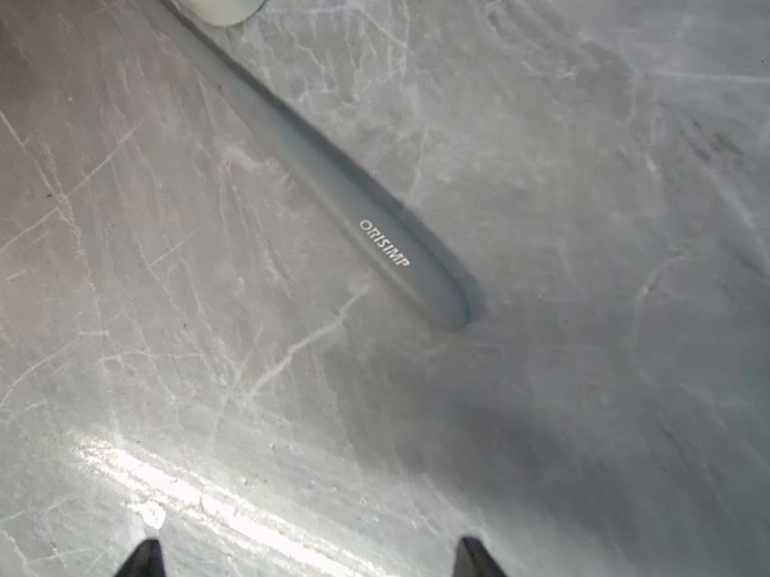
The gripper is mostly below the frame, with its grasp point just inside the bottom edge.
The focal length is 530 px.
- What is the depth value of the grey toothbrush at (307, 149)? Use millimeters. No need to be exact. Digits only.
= 171
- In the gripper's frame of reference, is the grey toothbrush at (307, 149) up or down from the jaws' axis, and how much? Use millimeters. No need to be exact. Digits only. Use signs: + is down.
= -43
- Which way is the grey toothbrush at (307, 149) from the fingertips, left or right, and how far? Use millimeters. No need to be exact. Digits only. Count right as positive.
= -2
